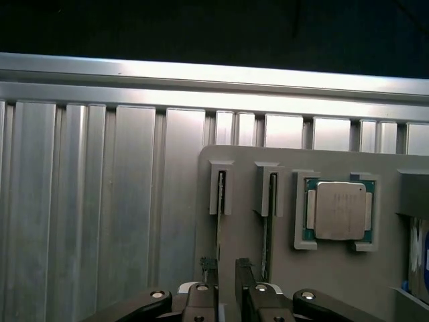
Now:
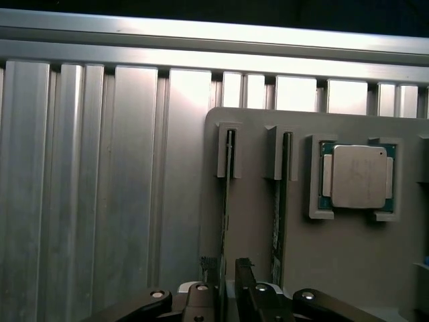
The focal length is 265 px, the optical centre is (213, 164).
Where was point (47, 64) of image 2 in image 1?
[54, 104]
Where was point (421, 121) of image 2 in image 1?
[399, 156]
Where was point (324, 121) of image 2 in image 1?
[309, 158]
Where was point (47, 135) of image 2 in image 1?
[54, 169]
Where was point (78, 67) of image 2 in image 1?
[82, 107]
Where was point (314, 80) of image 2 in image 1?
[301, 118]
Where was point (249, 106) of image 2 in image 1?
[240, 141]
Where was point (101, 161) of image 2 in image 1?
[103, 193]
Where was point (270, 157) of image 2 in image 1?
[258, 193]
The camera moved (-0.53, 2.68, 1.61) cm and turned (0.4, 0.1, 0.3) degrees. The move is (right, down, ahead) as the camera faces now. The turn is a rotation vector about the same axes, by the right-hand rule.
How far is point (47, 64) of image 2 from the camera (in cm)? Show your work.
In image 1: (54, 104)
Lens distortion: small
Corrected for the turn = (54, 104) rotated by (-0.4, -0.1, -0.3) degrees = (53, 107)
Shift in y = 107 - 64 = 43 px
Pixels from centre = 107 - 164 = -57 px
Depth = (focal length × move down - pixels from centre × move ahead) / shift = (265 × 2.68 - (-57) × 1.61) / 43 = (710.2 - (-91.77)) / 43 = 801.97 / 43 = 18.7 cm
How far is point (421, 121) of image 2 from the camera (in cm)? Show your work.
In image 1: (399, 156)
Lens distortion: small
Corrected for the turn = (399, 156) rotated by (-0.4, -0.1, -0.3) degrees = (398, 157)
Shift in y = 157 - 121 = 36 px
Pixels from centre = 157 - 164 = -7 px
Depth = (focal length × move down - pixels from centre × move ahead) / shift = (265 × 2.68 - (-7) × 1.61) / 36 = (710.2 - (-11.27)) / 36 = 721.47 / 36 = 20.0 cm
